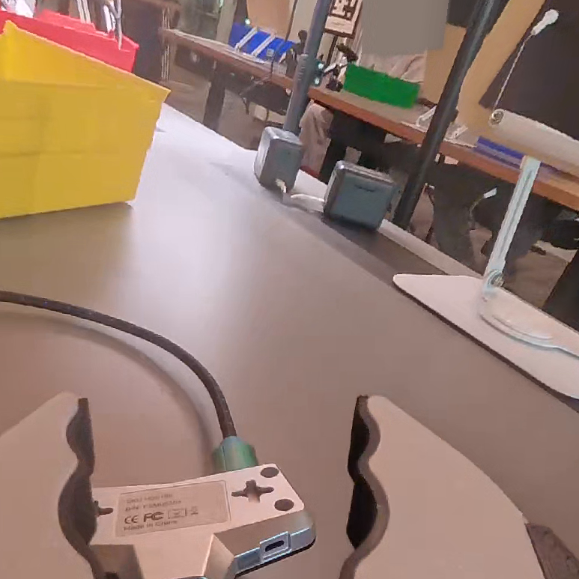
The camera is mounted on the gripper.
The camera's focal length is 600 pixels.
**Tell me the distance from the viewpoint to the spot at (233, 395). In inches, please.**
13.7 in

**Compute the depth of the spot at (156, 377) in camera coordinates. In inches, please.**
13.5 in

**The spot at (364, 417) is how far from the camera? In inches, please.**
4.6 in

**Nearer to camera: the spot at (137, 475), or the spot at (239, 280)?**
the spot at (137, 475)

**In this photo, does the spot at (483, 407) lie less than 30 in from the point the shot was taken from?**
yes

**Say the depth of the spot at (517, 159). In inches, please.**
85.9 in

